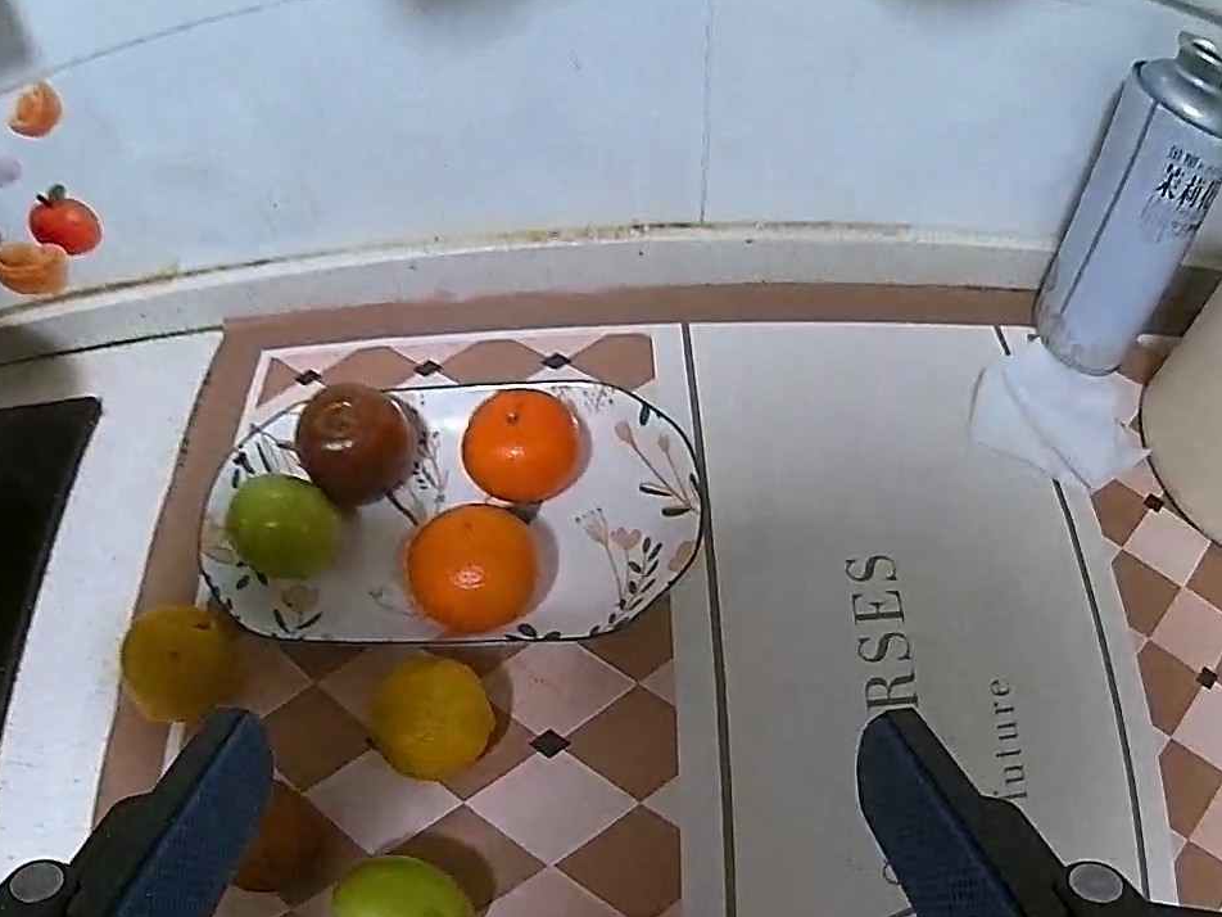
Would the green apple have to move rightward in the picture to reach its centre?
Answer:
yes
Imagine wiping the image blank with a sideways stroke beginning at the left border. Does the green apple vanish ahead of the centre point?
Answer:
yes
